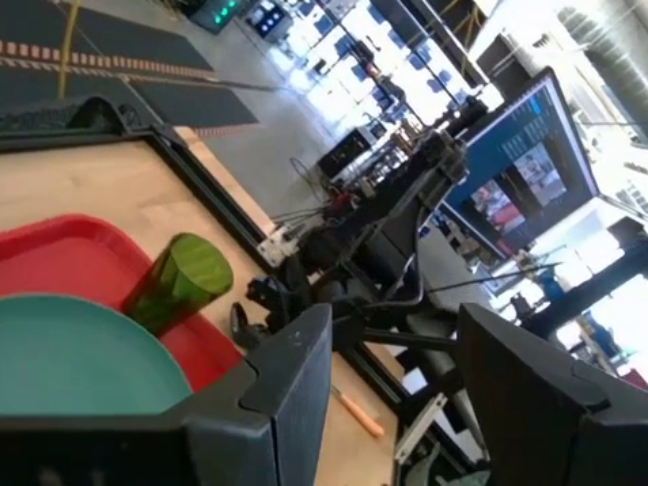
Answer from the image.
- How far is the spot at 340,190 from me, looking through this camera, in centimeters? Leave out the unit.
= 402.7
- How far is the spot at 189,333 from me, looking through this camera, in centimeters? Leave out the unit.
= 58.6
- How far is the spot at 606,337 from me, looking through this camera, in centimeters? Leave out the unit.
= 434.7
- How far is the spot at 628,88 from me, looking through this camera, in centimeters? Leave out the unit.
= 361.5
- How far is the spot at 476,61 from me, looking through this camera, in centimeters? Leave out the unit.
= 459.7
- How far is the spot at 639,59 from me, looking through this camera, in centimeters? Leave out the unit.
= 342.5
